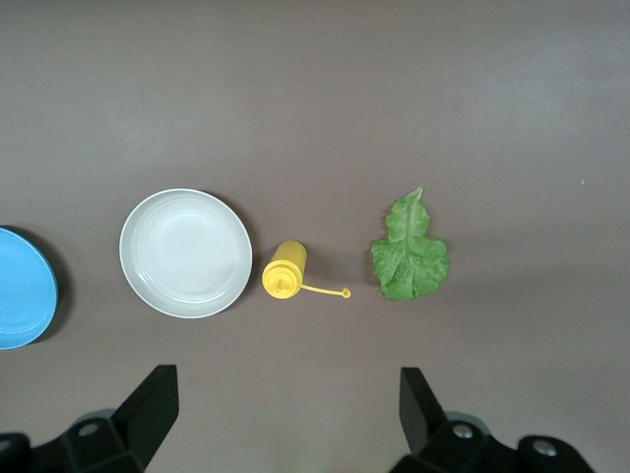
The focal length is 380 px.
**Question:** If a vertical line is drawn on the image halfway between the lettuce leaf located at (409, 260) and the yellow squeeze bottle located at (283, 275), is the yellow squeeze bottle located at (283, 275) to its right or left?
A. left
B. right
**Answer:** A

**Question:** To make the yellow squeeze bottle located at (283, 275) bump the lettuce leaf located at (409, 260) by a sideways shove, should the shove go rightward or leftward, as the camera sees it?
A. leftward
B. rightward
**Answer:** B

